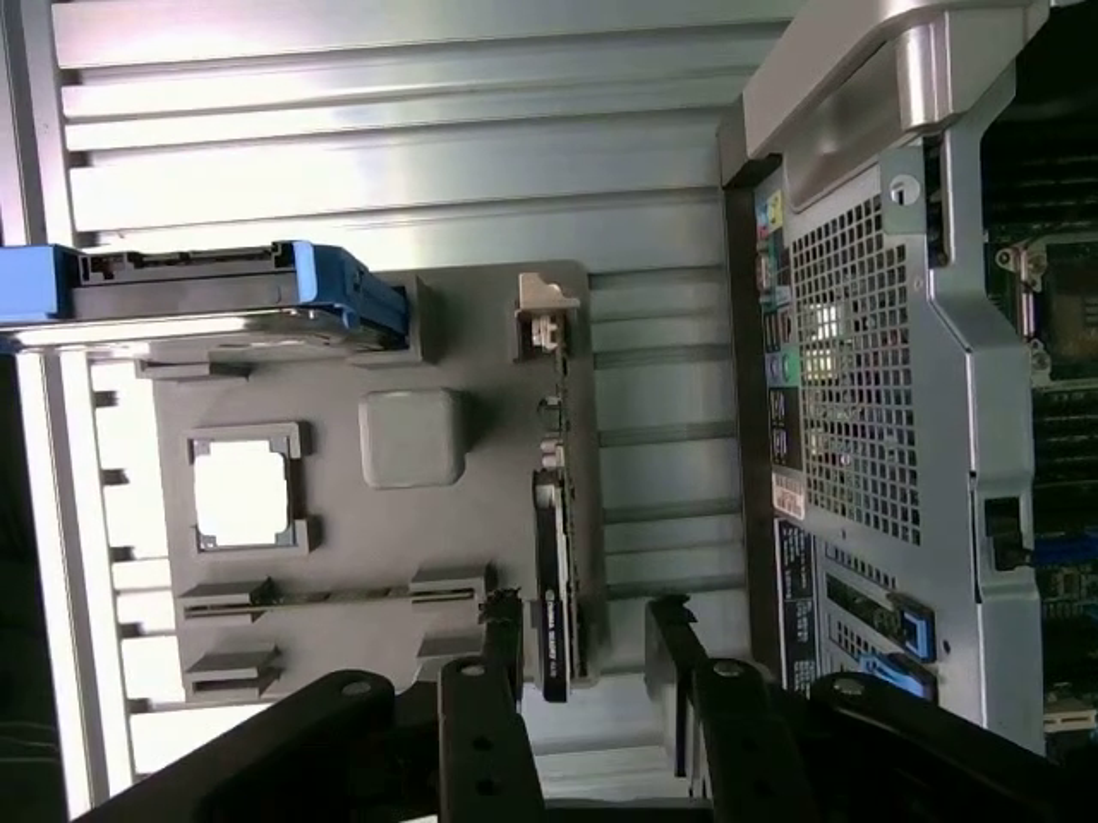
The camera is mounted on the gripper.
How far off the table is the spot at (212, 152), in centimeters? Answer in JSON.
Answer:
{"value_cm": 0.0}
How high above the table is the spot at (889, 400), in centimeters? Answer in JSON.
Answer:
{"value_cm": 12.2}
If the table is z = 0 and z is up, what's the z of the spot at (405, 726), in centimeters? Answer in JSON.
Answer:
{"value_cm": 24.7}
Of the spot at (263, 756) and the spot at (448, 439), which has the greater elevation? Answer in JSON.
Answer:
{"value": "spot at (263, 756)"}
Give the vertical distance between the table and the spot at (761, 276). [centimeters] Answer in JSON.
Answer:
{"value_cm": 2.2}
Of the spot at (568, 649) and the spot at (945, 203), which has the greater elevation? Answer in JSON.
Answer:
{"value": "spot at (945, 203)"}
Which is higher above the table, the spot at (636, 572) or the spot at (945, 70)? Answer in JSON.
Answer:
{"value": "spot at (945, 70)"}
